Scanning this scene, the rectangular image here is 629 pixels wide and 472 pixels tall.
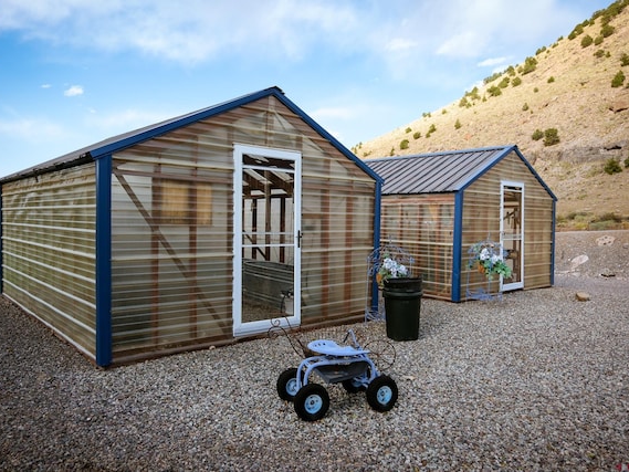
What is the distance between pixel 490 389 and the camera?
471cm

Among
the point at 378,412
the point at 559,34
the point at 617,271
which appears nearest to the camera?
the point at 378,412

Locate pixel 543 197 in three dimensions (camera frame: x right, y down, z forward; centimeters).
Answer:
(605, -102, 1193)

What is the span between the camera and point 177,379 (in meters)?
4.69

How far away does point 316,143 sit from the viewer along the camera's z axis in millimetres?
6835

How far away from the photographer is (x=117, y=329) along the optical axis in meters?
4.98

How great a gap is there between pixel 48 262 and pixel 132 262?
2.41 metres

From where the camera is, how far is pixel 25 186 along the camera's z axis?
24.6 feet

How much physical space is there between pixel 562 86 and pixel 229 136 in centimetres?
3596

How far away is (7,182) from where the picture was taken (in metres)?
8.62

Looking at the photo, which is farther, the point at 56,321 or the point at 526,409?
the point at 56,321

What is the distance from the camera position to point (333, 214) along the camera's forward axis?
23.2 ft

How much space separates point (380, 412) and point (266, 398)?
1.09 m

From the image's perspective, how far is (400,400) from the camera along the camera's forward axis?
14.3ft

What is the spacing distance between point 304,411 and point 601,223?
21.4 meters

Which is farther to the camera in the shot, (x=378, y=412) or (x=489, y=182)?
(x=489, y=182)

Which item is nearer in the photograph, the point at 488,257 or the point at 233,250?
the point at 233,250

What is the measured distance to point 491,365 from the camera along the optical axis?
18.2 ft

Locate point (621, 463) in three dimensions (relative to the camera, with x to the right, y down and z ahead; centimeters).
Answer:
(222, 165, 328)

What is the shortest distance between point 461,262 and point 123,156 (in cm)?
719

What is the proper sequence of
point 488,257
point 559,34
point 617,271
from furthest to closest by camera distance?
point 559,34, point 617,271, point 488,257

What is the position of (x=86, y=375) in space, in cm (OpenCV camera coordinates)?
(-247, 151, 476)

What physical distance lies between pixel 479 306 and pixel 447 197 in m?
2.38
